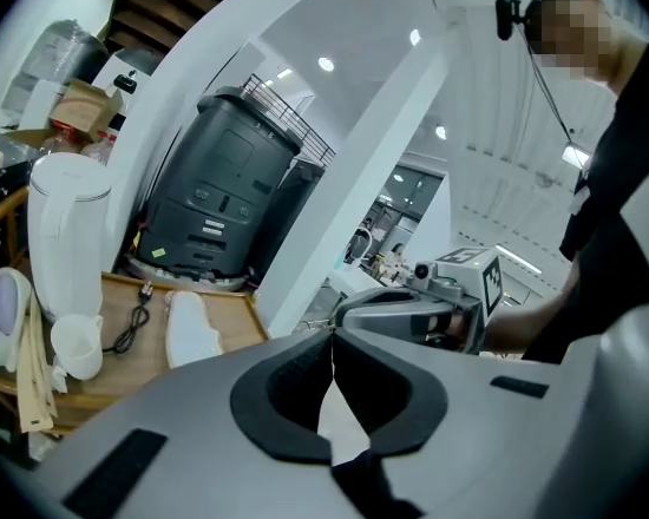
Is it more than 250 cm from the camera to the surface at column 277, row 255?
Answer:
No
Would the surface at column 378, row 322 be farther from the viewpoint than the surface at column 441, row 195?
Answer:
No
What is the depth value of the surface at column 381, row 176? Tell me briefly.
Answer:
84.7 cm or so.
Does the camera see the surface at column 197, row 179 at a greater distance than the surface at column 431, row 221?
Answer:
No
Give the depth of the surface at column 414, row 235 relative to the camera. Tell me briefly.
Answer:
Somewhere near 513.3 cm.
